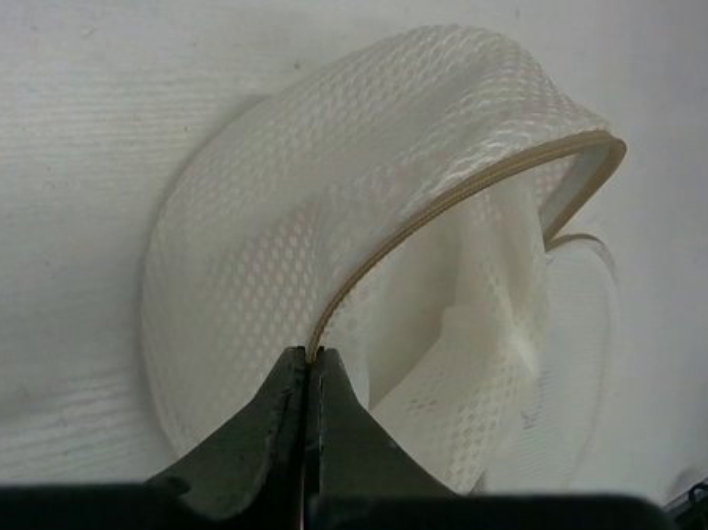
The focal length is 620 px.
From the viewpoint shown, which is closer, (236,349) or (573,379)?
(236,349)

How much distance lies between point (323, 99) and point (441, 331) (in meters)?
0.115

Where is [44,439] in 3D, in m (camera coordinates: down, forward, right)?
(0.059, 0.206, -0.104)

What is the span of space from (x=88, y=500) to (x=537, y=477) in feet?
1.177

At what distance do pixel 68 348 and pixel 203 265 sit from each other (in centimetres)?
5.4

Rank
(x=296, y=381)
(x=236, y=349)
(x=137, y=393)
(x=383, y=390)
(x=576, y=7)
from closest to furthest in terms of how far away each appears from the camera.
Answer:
(x=296, y=381) < (x=236, y=349) < (x=137, y=393) < (x=383, y=390) < (x=576, y=7)

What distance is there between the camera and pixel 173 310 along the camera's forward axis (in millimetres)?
214

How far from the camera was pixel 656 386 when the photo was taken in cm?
42.8

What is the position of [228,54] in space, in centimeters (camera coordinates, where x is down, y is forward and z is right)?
(-8.2, 23.7, -4.9)

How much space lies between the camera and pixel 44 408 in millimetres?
206

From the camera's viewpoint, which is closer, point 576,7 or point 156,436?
point 156,436

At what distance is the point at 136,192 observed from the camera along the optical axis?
21.9 centimetres

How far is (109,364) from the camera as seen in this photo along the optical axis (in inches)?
8.54

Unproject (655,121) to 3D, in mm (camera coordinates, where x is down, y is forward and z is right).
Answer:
(-97, 412, 205)

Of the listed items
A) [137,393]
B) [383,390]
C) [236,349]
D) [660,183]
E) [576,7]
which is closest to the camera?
[236,349]

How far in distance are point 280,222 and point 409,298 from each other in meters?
0.091

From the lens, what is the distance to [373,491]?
2.80 inches

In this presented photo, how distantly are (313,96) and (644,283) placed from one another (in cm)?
29.5

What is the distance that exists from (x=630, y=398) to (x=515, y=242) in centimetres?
22.3

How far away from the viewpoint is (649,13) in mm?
403

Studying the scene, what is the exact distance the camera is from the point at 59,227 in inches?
8.09

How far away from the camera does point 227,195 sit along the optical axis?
0.212 m
